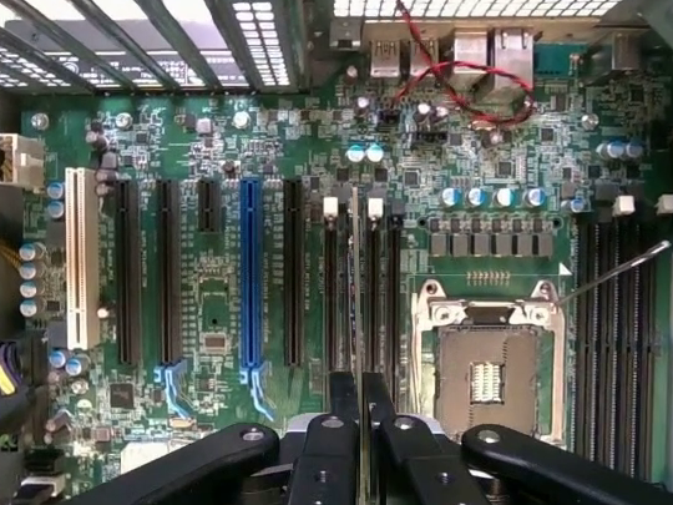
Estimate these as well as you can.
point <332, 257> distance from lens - 24.0 cm
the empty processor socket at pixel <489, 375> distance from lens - 24.6 cm
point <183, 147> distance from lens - 23.9 cm
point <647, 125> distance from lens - 24.5 cm
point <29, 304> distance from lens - 23.1 cm
